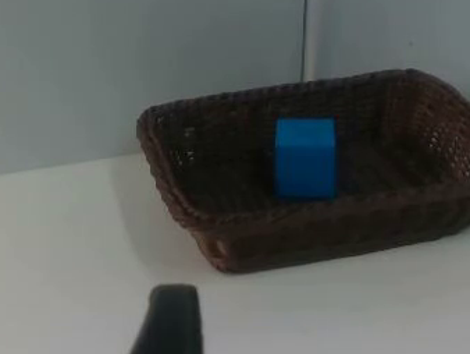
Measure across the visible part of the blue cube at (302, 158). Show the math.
Physical size ≈ 4.8 cm
Edge pixels: (276, 158), (335, 158)
Apparent size = 335 − 276 = 59 px
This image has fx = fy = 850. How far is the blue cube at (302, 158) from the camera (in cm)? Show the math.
Depth = focal length × physical size / apparent size = 850 × 4.8 / 59 = 69.2 cm
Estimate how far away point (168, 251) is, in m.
0.70
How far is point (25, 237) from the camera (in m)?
0.73
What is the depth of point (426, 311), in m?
0.63
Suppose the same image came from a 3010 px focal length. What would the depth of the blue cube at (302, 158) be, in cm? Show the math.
Depth = focal length × physical size / apparent size = 3010 × 4.8 / 59 = 244.9 cm
